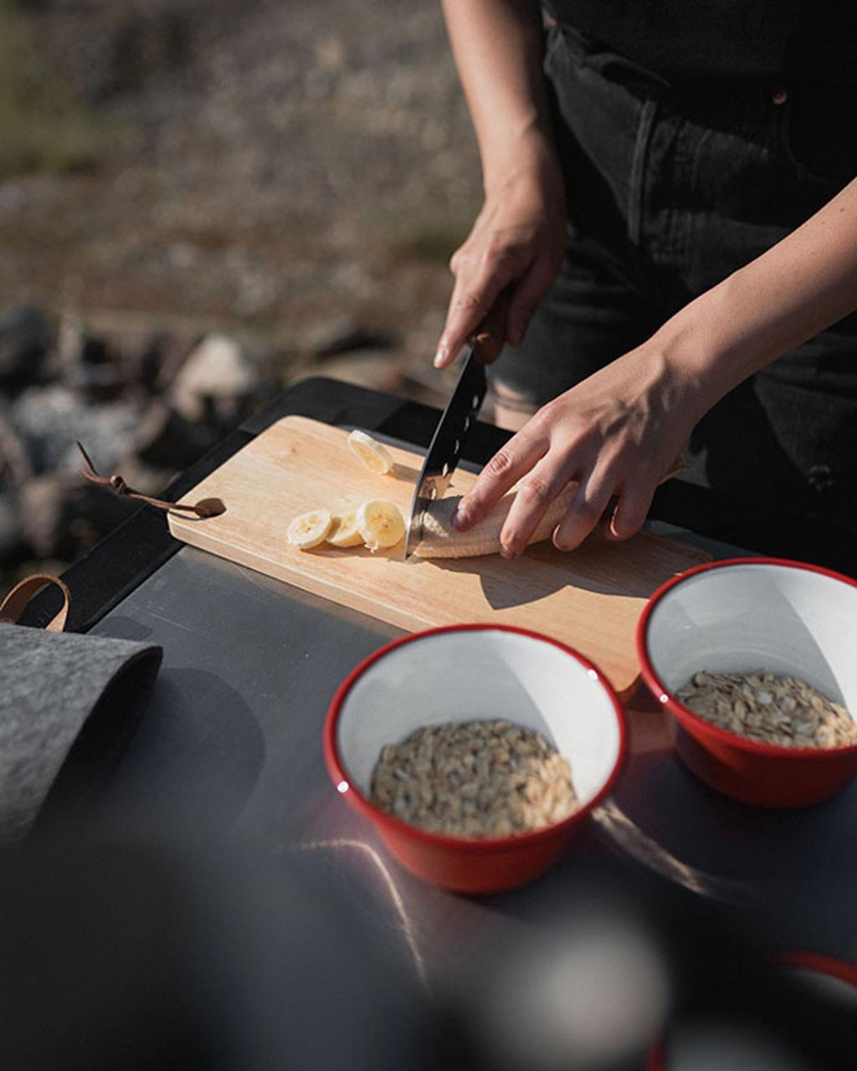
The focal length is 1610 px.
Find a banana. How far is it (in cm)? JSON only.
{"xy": [493, 523], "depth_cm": 90.3}
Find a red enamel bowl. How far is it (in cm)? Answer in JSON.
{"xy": [463, 697], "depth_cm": 77.9}
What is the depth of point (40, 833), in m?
0.749
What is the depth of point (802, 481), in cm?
105.2
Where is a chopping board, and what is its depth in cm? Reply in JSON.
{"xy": [413, 584], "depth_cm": 90.1}
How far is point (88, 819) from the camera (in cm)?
77.4
